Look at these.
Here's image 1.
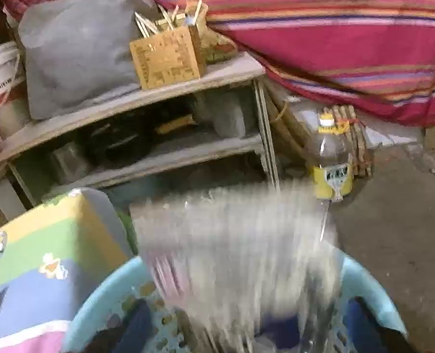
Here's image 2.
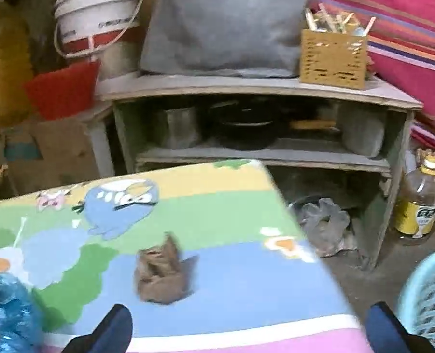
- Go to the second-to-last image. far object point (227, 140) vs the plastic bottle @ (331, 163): the plastic bottle @ (331, 163)
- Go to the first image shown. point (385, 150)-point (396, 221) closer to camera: point (396, 221)
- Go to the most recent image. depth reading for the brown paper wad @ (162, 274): 0.22 m
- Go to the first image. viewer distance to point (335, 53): 0.96 m
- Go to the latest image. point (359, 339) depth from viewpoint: 0.18 m
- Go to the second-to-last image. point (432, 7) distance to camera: 0.83 m
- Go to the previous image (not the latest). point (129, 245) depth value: 0.59 m
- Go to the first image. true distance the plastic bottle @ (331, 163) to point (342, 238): 0.25 m
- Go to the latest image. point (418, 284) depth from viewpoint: 0.19 m
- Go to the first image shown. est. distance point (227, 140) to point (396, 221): 0.65 m
